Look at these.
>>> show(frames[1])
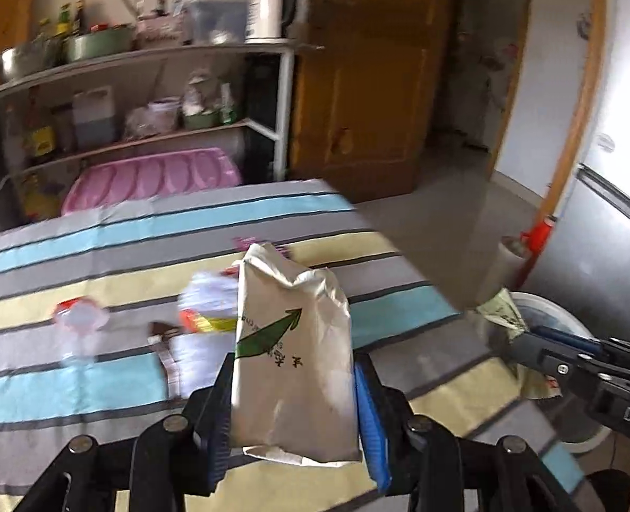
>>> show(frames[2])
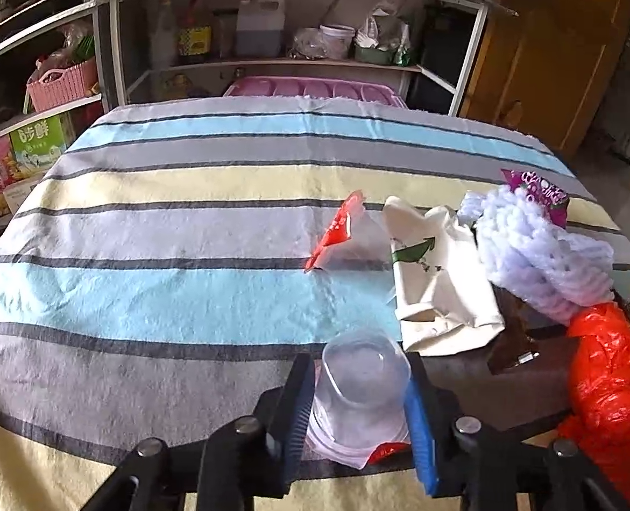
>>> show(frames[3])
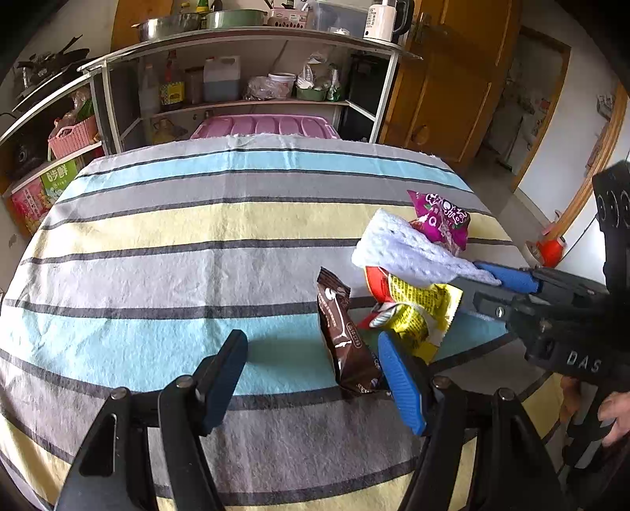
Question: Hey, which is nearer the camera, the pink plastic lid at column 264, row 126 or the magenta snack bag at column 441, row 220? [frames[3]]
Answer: the magenta snack bag

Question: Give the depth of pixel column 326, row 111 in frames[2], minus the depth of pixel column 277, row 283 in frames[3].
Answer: 0.177 metres

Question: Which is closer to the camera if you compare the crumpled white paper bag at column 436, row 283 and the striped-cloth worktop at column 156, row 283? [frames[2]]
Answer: the crumpled white paper bag

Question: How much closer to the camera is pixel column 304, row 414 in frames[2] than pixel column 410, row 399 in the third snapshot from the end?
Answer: 0.123 metres

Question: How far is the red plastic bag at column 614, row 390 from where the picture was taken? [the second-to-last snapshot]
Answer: 0.085 metres

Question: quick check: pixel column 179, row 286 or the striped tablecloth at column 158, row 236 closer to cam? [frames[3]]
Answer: pixel column 179, row 286

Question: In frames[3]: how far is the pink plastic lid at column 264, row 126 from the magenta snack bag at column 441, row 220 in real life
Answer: 0.845 metres

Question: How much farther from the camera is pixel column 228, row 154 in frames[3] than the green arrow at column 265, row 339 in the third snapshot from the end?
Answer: 0.136 metres

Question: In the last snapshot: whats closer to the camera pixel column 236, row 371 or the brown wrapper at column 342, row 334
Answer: pixel column 236, row 371

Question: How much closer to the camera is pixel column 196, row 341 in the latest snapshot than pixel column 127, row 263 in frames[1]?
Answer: 0.175 metres

